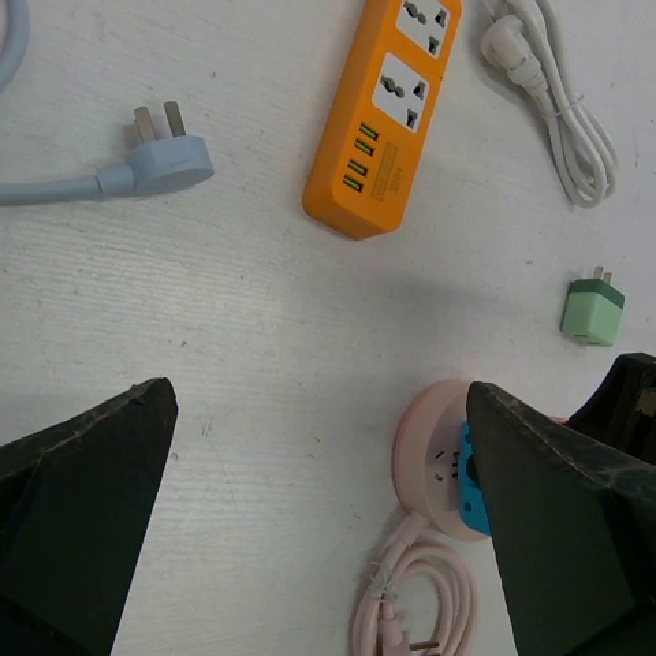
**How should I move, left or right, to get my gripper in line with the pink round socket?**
right

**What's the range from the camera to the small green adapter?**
41.1 centimeters

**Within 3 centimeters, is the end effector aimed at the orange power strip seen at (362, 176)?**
no

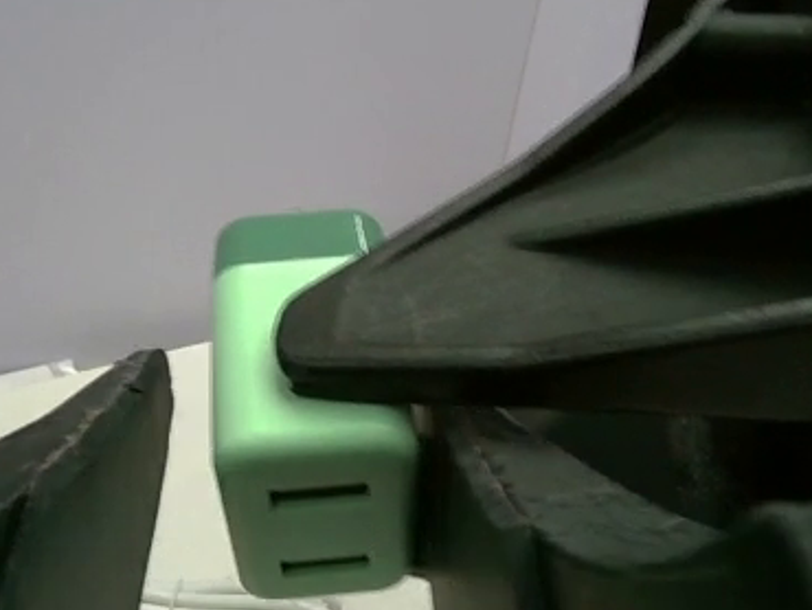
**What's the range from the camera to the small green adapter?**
10.4 centimeters

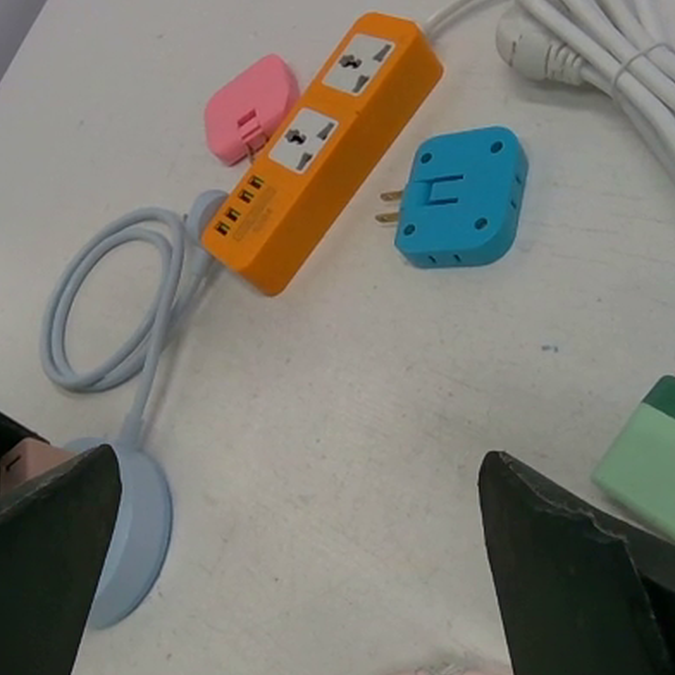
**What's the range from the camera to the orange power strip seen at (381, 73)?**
34.5 centimeters

